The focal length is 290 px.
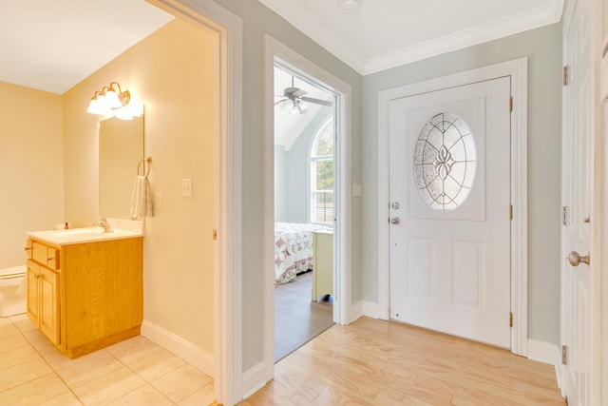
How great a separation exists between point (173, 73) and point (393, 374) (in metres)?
2.59

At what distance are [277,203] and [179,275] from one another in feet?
14.5

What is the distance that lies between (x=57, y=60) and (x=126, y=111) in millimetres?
1135

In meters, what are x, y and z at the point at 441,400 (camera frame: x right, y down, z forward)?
(0.77, 1.11, 1.63)

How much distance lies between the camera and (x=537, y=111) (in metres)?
2.02

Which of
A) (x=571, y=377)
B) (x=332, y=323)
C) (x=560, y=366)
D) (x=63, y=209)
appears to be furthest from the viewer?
(x=63, y=209)

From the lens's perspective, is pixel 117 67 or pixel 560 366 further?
pixel 117 67

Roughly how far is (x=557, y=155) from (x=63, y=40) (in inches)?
157

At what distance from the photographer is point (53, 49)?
2.70 meters

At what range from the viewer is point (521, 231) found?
2070 mm

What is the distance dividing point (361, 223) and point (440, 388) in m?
1.44

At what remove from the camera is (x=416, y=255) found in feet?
8.31

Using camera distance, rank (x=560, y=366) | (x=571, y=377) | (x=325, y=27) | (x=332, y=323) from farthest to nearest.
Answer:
(x=332, y=323)
(x=325, y=27)
(x=560, y=366)
(x=571, y=377)

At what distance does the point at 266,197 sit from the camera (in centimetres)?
182

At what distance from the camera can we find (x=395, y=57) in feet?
8.54

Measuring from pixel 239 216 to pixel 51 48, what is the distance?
2680mm

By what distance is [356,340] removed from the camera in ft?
7.63

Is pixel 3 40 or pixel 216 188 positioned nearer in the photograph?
pixel 216 188

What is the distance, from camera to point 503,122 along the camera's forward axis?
2.14 metres

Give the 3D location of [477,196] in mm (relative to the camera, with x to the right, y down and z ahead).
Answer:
(1342, -51, 2252)

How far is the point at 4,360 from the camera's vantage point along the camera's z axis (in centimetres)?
204

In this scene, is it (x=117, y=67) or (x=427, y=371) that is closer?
(x=427, y=371)

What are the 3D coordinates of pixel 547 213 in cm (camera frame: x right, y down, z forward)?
(167, 7, 199)
